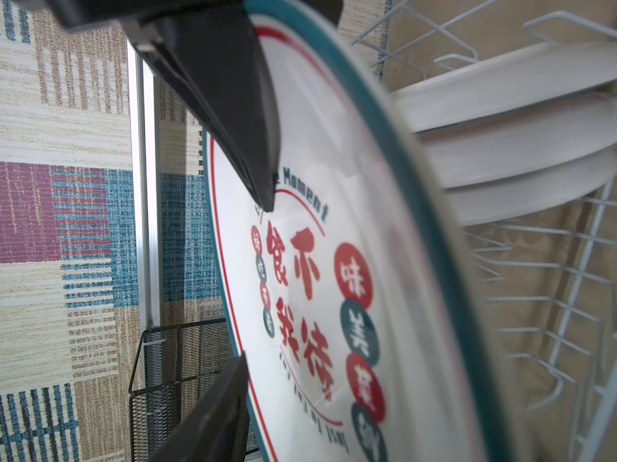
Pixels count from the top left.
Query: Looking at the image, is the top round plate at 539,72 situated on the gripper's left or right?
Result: right
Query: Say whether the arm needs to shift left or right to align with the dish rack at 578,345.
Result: right
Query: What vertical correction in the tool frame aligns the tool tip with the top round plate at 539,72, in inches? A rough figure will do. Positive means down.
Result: -4
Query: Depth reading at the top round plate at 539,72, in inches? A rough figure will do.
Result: 5
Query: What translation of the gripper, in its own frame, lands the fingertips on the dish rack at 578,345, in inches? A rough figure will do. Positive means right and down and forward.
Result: 8, 3, 3
